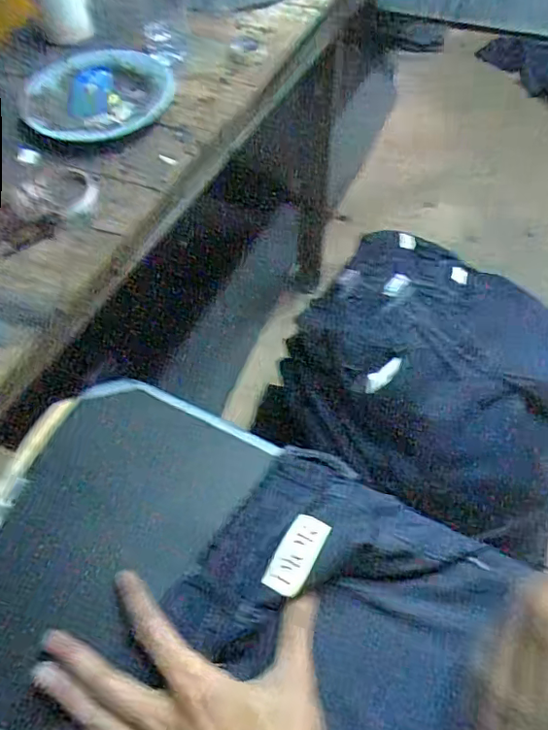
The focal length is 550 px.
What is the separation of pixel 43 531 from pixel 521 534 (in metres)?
0.792

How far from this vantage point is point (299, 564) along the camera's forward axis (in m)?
0.351

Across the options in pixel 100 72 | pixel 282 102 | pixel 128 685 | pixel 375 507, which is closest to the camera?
pixel 128 685

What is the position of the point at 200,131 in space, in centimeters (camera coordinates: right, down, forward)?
(-10.2, -32.6, 76.1)

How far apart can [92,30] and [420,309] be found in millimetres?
696

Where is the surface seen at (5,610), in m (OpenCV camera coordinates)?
(-0.178, 0.163, 0.363)

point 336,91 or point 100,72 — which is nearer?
point 100,72

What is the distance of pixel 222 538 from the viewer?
1.282ft

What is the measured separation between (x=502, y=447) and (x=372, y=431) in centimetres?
22.0

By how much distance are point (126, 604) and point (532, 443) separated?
77.6cm

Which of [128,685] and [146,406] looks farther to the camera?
[146,406]

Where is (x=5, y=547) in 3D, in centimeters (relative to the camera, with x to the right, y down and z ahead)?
(-19.2, 13.1, 39.0)

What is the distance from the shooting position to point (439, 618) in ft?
1.200

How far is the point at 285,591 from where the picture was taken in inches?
13.63

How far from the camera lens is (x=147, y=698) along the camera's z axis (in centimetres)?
32.4

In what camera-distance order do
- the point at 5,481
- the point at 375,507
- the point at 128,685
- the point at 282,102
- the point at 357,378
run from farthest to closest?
1. the point at 282,102
2. the point at 357,378
3. the point at 5,481
4. the point at 375,507
5. the point at 128,685

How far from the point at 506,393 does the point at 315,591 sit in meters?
0.665

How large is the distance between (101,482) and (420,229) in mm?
2068

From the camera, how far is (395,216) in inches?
87.71

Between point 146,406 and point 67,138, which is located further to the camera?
point 67,138

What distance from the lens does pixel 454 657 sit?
1.180ft

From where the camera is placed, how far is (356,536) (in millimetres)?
368

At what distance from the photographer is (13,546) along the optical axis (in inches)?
15.40
